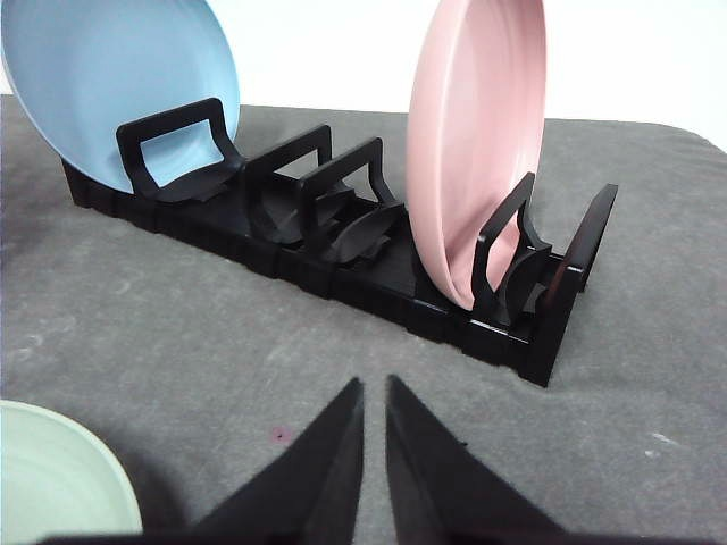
**Question:** What is the depth value of the blue plate at (118, 85)?
a. 41.5 centimetres
b. 70.6 centimetres
**Answer:** a. 41.5 centimetres

**Question:** What is the depth value of the dish rack at (341, 256)?
a. 12.1 centimetres
b. 7.2 centimetres
c. 20.5 centimetres
d. 34.8 centimetres
**Answer:** d. 34.8 centimetres

**Question:** What is the depth value of the pink plate at (477, 154)?
a. 56.6 centimetres
b. 19.8 centimetres
c. 33.5 centimetres
**Answer:** c. 33.5 centimetres

**Question:** What is the depth value of pixel (153, 395)?
a. 13.5 centimetres
b. 52.8 centimetres
c. 26.7 centimetres
**Answer:** c. 26.7 centimetres

**Question:** What is the depth value of pixel (274, 386)?
a. 27.7 centimetres
b. 14.4 centimetres
**Answer:** a. 27.7 centimetres

